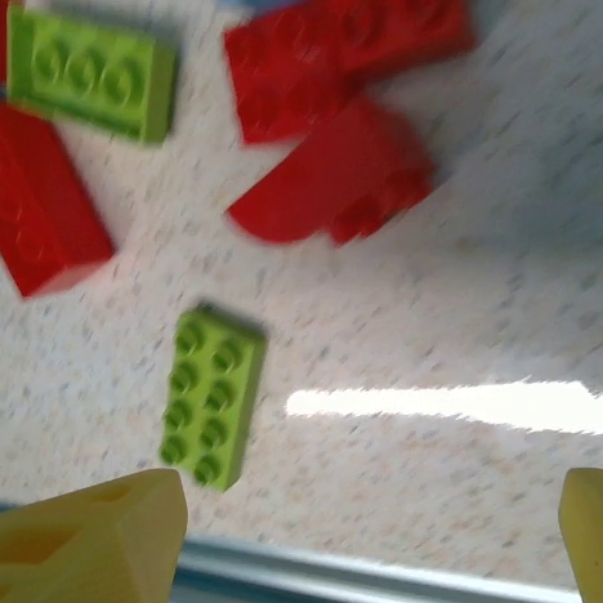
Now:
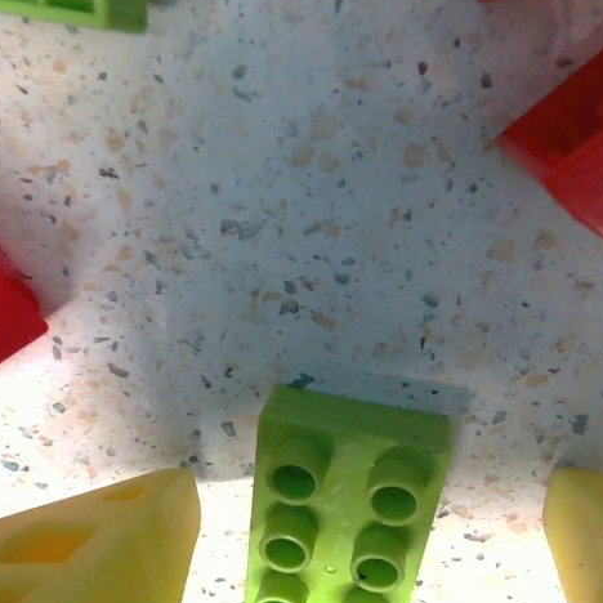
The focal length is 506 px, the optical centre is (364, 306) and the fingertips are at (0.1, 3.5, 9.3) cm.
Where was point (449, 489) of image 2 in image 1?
[265, 383]
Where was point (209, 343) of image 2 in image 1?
[173, 282]
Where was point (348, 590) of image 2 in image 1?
[209, 421]
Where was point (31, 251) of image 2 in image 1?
[115, 222]
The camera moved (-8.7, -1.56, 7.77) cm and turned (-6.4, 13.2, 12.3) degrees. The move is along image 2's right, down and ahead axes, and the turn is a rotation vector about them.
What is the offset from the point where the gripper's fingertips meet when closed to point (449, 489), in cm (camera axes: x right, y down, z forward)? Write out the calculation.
In image 1: (265, 383)
Lens distortion: small
Corrected for the turn = (265, 383) rotated by (6.4, -13.2, -12.3) degrees = (153, 363)
Parallax in x = 153 - 449 = -296 px
Pixels from centre = 153 - 364 = -211 px
Depth = (focal length * move right - pixels from centre * move ahead) / parallax = (506 * (-8.7) - (-211) * 7.77) / (-296) = (-4402.2 - (-1639.47)) / (-296) = -2762.73 / (-296) = 9.3 cm
Right of the camera = (x - centre x) * depth / focal length = (449 - 364) * 9.3 / 506 = 1.6 cm
Down from the camera = (y - centre y) * depth / focal length = (489 - 306) * 9.3 / 506 = 3.4 cm
Offset = (right, down, depth) - fingertips = (1.6, 3.4, 9.3) - (0.1, 3.5, 9.3) = (1.5, -0.1, 0.0) cm
Between the fingers? yes
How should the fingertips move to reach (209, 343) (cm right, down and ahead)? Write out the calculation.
In image 1: (173, 282)
Lens distortion: small
Corrected for the turn = (173, 282) rotated by (6.4, -13.2, -12.3) degrees = (15, 279)
Parallax in x = 15 - 209 = -194 px
Pixels from centre = 15 - 364 = -349 px
Depth = (focal length * move right - pixels from centre * move ahead) / parallax = (506 * (-8.7) - (-349) * 7.77) / (-194) = (-4402.2 - (-2711.73)) / (-194) = -1690.47 / (-194) = 8.7 cm
Right of the camera = (x - centre x) * depth / focal length = (209 - 364) * 8.7 / 506 = -2.7 cm
Down from the camera = (y - centre y) * depth / focal length = (343 - 306) * 8.7 / 506 = 0.6 cm
Offset = (right, down, depth) - fingertips = (-2.7, 0.6, 8.7) - (0.1, 3.5, 9.3) = (-2.8, -2.9, -0.6) cm
Between the fingers? no
